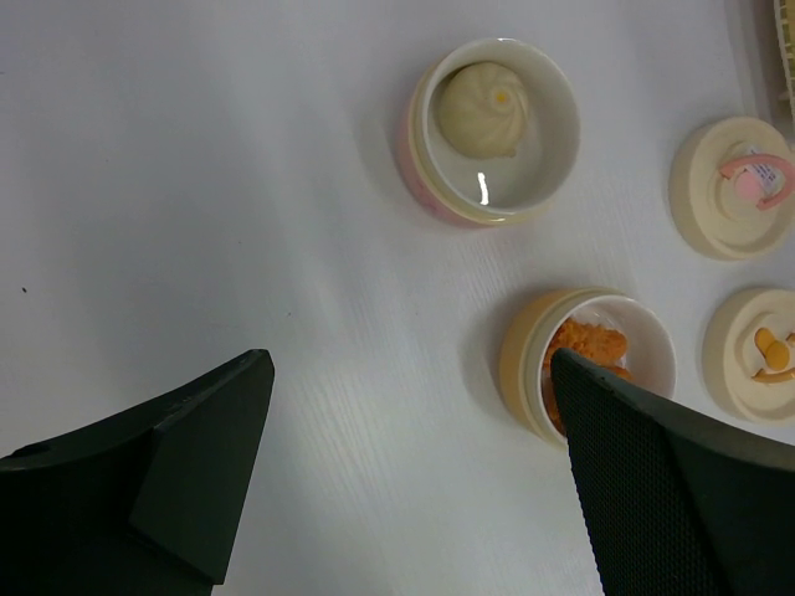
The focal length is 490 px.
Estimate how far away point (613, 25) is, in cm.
37.3
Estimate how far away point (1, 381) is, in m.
0.277
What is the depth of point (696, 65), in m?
0.394
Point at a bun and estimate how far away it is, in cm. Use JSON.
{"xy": [478, 106], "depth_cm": 29.7}
